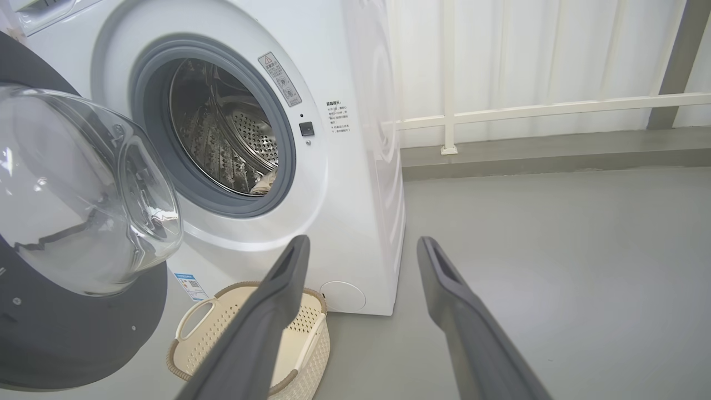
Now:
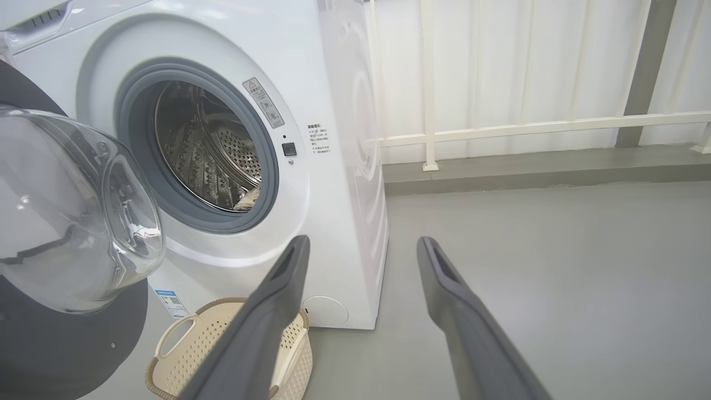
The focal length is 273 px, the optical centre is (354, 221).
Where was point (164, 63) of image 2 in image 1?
[178, 39]
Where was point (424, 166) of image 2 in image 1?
[443, 150]
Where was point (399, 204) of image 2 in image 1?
[416, 189]
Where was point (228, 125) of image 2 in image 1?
[242, 108]
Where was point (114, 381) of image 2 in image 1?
[137, 362]
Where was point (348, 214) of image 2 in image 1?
[368, 197]
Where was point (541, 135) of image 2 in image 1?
[568, 116]
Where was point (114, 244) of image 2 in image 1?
[132, 227]
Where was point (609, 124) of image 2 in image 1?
[642, 103]
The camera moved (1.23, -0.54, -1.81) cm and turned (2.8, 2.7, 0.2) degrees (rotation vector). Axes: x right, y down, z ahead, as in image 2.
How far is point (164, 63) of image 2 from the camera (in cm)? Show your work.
Match in image 1: (178, 39)
Lens distortion: small
With the camera's turn undone = (178, 39) rotated by (-2.8, -2.7, -0.2) degrees = (164, 53)
Shift in y = 53 - 63 = -10 px
Pixels from centre = 53 - 221 = -168 px
Depth = (focal length * move down - pixels from centre * move ahead) / shift = (273 * (-0.54) - (-168) * (-1.81)) / (-10) = (-147.42 - 304.08) / (-10) = -451.5 / (-10) = 45.1 cm
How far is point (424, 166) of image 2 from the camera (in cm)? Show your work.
Match in image 1: (443, 150)
Lens distortion: small
With the camera's turn undone = (443, 150) rotated by (-2.8, -2.7, -0.2) degrees = (428, 165)
Shift in x = 428 - 424 = 4 px, too small to triangulate
Depth by eye ≈ 136.6 cm
